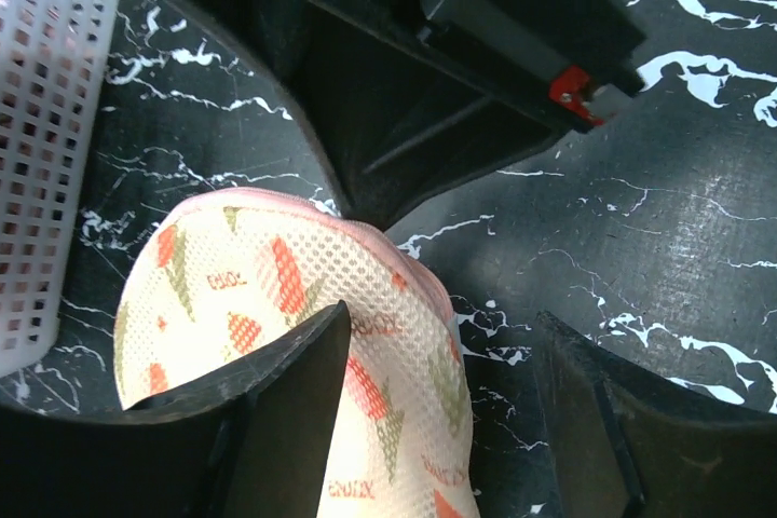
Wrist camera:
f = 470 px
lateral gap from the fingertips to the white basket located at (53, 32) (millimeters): 204 left
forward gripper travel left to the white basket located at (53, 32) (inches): 6.5
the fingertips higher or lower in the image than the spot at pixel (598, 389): higher
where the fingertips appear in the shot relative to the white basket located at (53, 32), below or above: below
